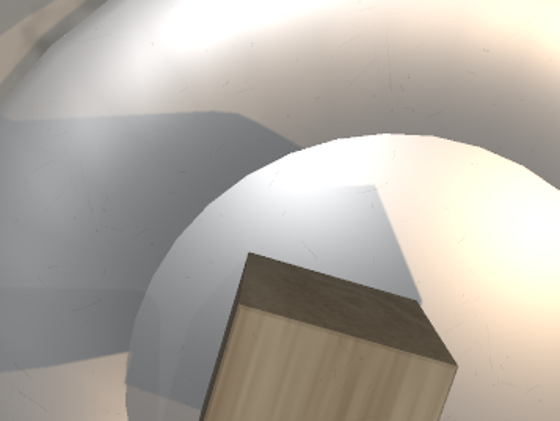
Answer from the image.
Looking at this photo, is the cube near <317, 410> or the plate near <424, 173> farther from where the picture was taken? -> the plate
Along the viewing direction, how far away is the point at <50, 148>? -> 17.5 centimeters
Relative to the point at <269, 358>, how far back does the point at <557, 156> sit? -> 3.8 centimeters
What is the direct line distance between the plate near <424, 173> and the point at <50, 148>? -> 9.4 centimeters
